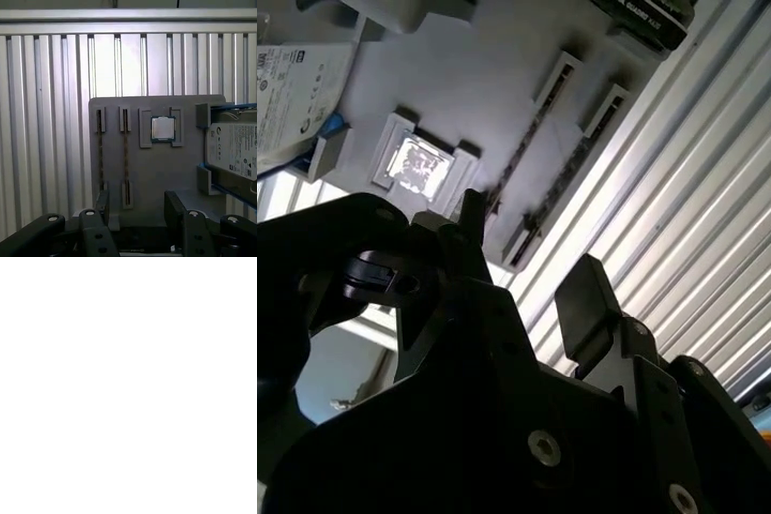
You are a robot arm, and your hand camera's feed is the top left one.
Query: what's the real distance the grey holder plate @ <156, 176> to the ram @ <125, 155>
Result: 5.6 centimetres
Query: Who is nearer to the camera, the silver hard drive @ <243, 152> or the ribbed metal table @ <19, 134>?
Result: the silver hard drive
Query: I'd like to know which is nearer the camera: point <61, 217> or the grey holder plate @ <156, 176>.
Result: point <61, 217>
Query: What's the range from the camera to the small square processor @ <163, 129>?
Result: 30.3 centimetres
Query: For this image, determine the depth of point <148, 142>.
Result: 30.3 centimetres
